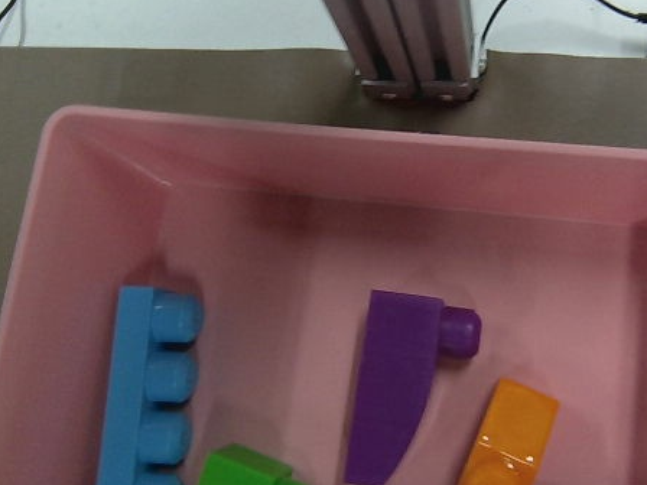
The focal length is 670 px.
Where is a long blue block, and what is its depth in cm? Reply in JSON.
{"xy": [152, 371], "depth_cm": 35.7}
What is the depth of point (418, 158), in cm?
30.1
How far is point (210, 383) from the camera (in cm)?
38.0
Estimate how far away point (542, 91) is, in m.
0.381
